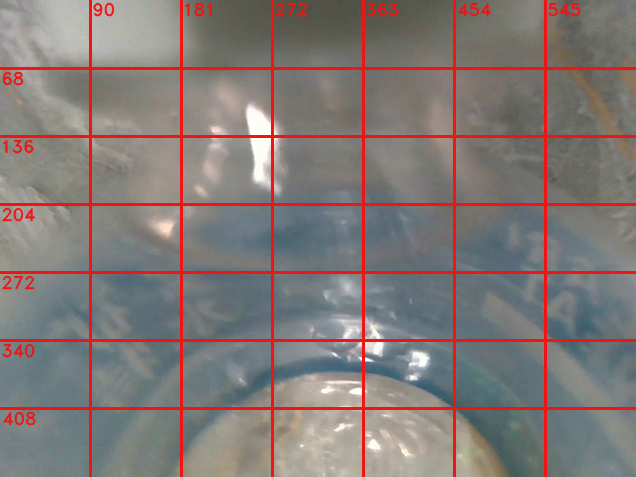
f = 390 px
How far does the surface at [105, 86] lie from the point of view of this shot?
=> roughly 61 millimeters
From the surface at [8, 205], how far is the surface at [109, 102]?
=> roughly 27 millimeters
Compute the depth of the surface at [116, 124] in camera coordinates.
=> roughly 66 millimeters
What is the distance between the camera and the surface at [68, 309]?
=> roughly 73 millimeters
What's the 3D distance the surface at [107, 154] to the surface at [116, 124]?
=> roughly 6 millimeters
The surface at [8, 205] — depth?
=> roughly 68 millimeters
